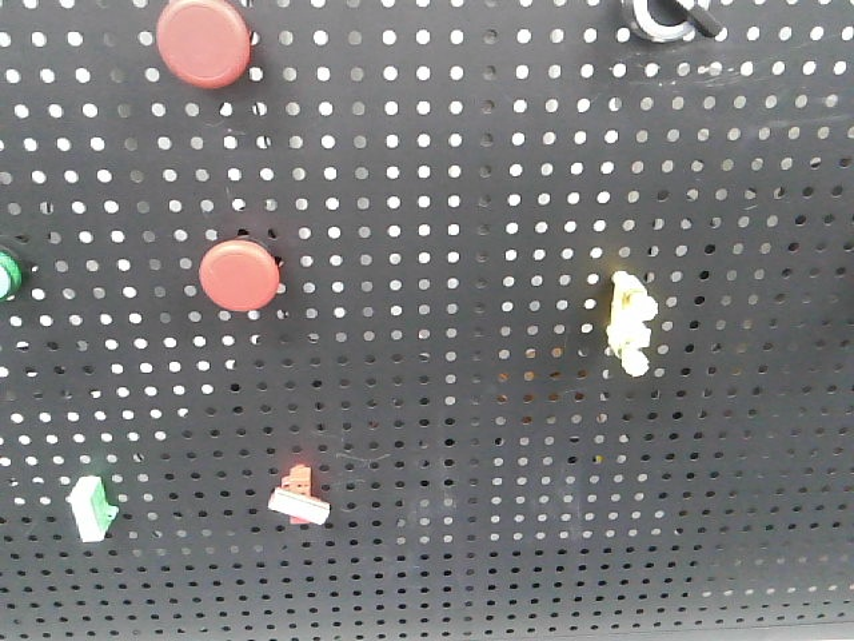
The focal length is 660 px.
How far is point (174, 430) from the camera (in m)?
0.40
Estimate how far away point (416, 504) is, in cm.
43.2
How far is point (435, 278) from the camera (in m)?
0.36
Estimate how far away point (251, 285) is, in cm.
33.0
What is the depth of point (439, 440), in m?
0.41
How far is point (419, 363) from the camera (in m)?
0.39
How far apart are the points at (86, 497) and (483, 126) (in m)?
0.32
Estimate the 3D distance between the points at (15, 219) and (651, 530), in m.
0.43
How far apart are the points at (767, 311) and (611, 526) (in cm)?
17.6
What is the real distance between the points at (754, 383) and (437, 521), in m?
0.22
